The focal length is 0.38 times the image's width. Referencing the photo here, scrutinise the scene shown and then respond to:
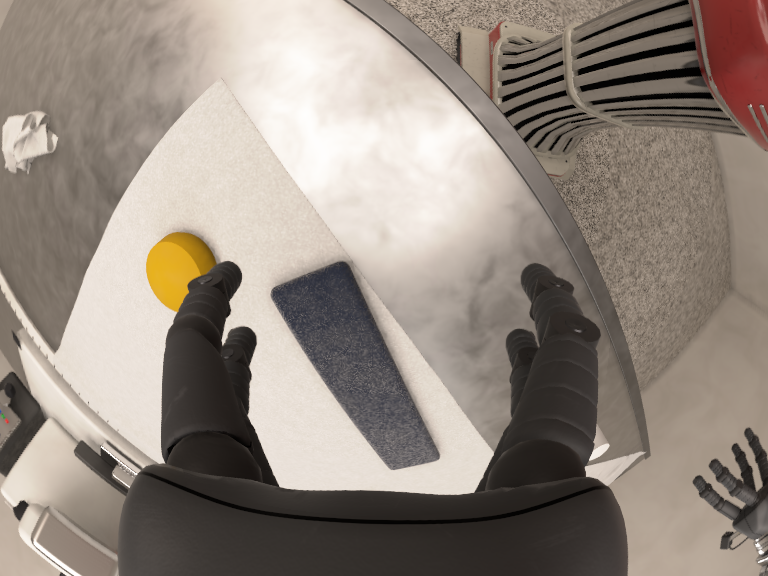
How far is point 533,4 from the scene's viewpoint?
688mm

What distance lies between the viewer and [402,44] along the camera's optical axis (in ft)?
0.826

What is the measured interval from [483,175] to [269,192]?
0.877 ft

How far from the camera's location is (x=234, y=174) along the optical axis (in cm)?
32.0

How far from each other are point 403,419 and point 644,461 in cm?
236.1

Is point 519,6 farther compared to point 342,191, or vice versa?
point 519,6

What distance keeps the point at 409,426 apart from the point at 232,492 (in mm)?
506

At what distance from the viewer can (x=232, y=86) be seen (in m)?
0.270

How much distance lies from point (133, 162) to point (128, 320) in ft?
1.018

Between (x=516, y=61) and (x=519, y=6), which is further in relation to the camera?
(x=519, y=6)

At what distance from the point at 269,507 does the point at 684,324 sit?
276.9 cm

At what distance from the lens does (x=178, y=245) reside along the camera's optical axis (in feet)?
1.027

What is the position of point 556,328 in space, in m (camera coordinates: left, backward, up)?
(-0.049, -0.072, -0.011)

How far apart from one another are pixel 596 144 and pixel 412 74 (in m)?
1.214

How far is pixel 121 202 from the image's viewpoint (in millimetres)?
322

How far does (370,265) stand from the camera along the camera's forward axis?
0.377m

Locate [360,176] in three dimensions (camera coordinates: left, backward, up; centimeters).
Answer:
(2.8, -32.8, 13.3)

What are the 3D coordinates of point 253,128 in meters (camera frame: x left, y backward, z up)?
(0.161, -0.296, 0.196)

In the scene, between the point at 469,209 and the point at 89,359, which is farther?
the point at 89,359

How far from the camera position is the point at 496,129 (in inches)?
11.55

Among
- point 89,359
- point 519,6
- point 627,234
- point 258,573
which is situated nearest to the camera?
point 258,573

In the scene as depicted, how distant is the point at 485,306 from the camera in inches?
15.93

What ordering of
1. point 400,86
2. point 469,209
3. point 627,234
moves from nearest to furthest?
1. point 400,86
2. point 469,209
3. point 627,234
